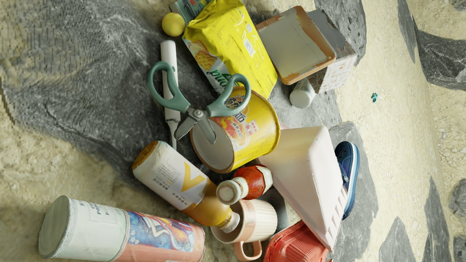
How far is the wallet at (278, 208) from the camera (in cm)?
73.0
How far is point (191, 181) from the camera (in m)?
0.488
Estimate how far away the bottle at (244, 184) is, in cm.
56.1
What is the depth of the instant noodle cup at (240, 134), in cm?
59.7
